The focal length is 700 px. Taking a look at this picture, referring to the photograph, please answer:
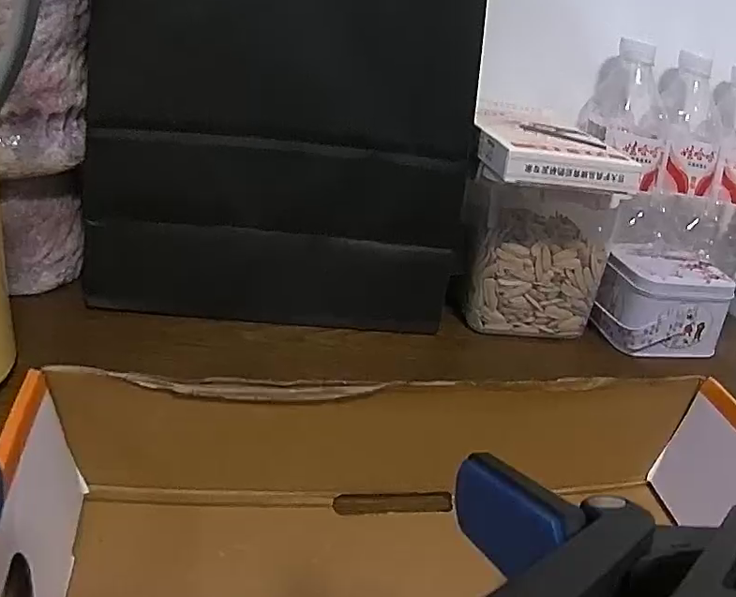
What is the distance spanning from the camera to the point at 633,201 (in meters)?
0.537

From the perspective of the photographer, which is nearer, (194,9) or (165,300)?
(194,9)

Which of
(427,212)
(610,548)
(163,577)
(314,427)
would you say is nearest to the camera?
(610,548)

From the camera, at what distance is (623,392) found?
1.043 feet

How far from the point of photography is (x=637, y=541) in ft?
0.284

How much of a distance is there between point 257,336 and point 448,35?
227 millimetres

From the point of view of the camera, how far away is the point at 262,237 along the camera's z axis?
1.478 feet

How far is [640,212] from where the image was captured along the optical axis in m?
0.542

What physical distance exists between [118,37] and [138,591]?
0.324 m

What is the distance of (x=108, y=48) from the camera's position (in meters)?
0.395

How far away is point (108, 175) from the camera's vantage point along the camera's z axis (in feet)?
1.393

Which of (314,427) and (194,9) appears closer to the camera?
(314,427)

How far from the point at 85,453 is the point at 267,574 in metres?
0.094

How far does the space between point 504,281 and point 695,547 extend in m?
0.390

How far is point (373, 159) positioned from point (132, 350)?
0.193 meters

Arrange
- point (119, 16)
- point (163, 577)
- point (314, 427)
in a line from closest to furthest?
point (163, 577) < point (314, 427) < point (119, 16)

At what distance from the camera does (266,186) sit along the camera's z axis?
0.439 m

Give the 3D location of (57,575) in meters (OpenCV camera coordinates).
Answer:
(-0.113, 0.106, 0.229)

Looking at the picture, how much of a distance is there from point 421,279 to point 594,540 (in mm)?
381

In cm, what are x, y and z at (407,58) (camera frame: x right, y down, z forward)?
(2.8, -14.6, 41.2)

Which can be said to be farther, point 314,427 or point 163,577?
point 314,427

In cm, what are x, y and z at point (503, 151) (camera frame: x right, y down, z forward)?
(8.2, -8.6, 40.2)

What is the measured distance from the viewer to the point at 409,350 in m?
0.458
